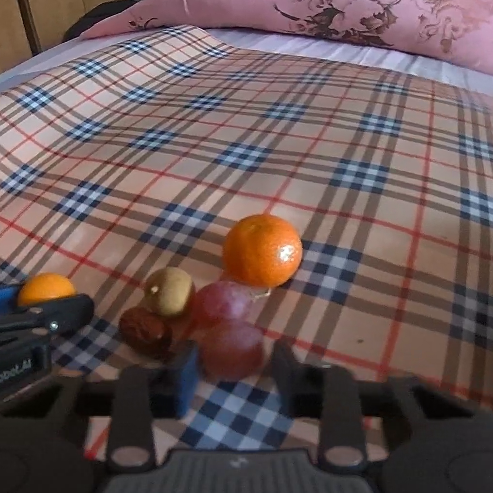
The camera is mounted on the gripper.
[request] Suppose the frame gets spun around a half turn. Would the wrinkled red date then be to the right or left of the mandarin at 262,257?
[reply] right
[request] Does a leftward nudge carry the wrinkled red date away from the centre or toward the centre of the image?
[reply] away from the centre
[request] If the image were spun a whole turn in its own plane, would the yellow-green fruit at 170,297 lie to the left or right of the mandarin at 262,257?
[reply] left
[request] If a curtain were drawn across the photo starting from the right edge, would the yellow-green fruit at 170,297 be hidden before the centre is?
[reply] no
